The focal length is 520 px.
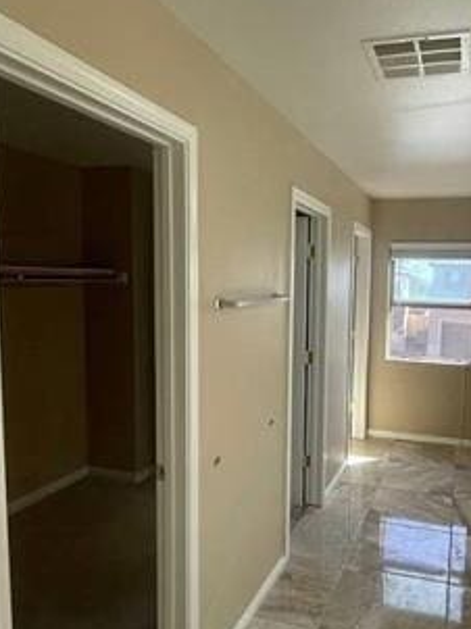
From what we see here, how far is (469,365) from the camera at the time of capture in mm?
4810

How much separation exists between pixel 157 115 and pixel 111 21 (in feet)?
0.85

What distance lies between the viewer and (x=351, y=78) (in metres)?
2.09

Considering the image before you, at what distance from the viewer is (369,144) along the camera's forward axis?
3.09 metres

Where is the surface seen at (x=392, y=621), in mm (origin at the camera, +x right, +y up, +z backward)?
(762, -1477, -2362)

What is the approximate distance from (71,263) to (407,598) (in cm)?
322

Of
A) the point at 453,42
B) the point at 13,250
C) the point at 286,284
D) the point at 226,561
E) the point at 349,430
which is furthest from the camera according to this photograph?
the point at 349,430

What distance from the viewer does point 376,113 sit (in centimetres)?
251

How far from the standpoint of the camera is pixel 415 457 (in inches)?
181

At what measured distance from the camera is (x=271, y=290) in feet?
8.42

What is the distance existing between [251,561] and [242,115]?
6.64ft

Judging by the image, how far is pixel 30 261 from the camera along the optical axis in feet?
12.5

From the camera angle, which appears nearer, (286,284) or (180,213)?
(180,213)

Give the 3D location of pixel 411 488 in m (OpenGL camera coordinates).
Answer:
(1.41, -1.38, -3.91)

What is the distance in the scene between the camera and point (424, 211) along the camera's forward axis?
4899 mm

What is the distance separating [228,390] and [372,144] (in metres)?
1.84

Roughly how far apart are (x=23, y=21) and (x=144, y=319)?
3200 millimetres

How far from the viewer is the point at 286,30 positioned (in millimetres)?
1735

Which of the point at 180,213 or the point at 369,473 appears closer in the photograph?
the point at 180,213

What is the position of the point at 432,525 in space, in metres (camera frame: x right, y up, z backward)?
(1.33, -1.42, -3.29)

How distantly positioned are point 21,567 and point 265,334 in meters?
1.89

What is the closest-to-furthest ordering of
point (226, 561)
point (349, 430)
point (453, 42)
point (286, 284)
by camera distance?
point (453, 42) < point (226, 561) < point (286, 284) < point (349, 430)

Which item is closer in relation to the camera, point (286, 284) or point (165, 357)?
point (165, 357)
